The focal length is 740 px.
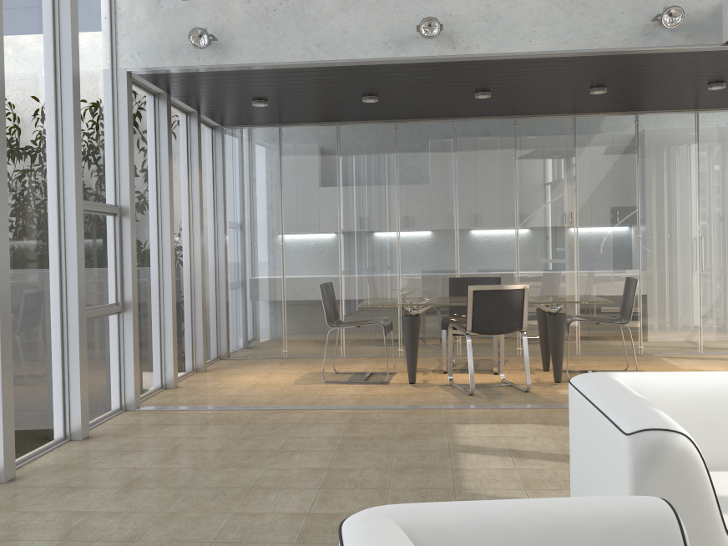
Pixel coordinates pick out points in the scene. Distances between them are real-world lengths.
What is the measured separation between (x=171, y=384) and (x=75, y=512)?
10.6 feet

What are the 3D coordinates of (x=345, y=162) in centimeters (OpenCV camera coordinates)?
(-22, -127, 847)

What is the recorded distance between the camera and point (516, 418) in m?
5.33

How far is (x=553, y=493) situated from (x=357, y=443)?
1.43m

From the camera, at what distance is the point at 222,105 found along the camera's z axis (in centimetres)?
731

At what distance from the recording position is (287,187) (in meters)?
8.49

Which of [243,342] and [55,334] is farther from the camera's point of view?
[243,342]

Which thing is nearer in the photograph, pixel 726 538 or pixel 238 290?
pixel 726 538

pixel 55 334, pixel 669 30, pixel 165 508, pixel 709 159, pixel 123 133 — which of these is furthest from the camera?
pixel 709 159

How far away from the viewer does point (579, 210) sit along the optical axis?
27.2ft

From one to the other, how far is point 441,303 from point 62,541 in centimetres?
405

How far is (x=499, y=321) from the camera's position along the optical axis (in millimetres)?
6215

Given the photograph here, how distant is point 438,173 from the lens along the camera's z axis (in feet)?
27.5

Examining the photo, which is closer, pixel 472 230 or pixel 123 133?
pixel 123 133

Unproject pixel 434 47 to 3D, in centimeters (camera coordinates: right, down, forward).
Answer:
(54, -172, 561)

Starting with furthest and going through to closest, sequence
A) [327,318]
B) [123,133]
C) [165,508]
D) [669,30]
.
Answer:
[327,318], [123,133], [669,30], [165,508]

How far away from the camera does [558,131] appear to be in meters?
8.26

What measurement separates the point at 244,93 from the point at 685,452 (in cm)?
550

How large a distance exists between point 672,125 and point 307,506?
6466 mm

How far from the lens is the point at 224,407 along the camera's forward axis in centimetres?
588

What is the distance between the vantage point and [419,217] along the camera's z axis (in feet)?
27.5

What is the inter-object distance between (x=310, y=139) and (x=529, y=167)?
250 cm

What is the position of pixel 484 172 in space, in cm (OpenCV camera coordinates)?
(136, -114, 833)
